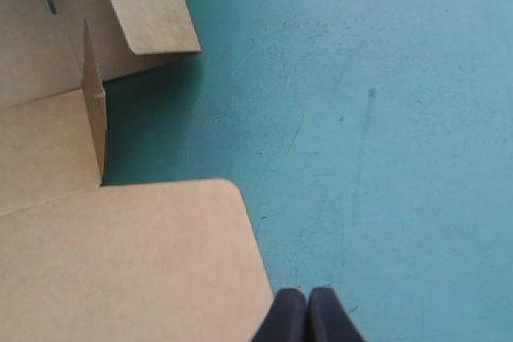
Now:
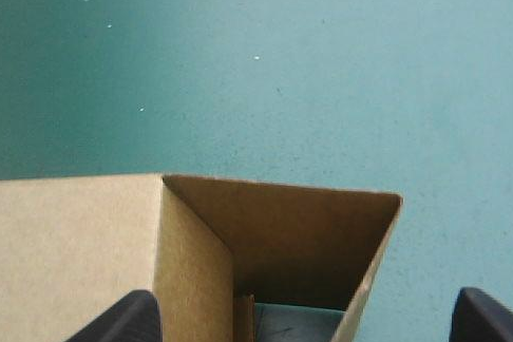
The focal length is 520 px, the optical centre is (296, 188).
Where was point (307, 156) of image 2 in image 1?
[359, 27]
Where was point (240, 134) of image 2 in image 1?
[301, 3]
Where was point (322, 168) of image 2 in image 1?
[371, 37]
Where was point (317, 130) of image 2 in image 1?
[371, 8]
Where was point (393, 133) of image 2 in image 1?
[442, 19]
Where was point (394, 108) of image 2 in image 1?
[446, 0]
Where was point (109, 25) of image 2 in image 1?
out of view
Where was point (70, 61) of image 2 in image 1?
out of view
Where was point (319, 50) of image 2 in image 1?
out of view
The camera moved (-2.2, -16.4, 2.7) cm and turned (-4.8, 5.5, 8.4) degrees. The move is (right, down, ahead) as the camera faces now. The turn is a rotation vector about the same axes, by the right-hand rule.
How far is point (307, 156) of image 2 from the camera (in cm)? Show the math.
In image 1: (359, 27)
Lens distortion: small
Corrected for the turn = (359, 27) rotated by (4.8, -5.5, -8.4) degrees = (282, -25)
Parallax in y = -25 - 156 = -181 px
Pixels from centre = -25 - 188 = -213 px
Depth = (focal length * move down - pixels from centre * move ahead) / parallax = (520 * (-16.4) - (-213) * 2.7) / (-181) = (-8528 - (-575.1)) / (-181) = -7952.9 / (-181) = 43.9 cm
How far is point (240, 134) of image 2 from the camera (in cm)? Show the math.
In image 1: (301, 3)
Lens distortion: small
Corrected for the turn = (301, 3) rotated by (4.8, -5.5, -8.4) degrees = (219, -44)
Parallax in y = -44 - 134 = -178 px
Pixels from centre = -44 - 188 = -232 px
Depth = (focal length * move down - pixels from centre * move ahead) / parallax = (520 * (-16.4) - (-232) * 2.7) / (-178) = (-8528 - (-626.4)) / (-178) = -7901.6 / (-178) = 44.4 cm
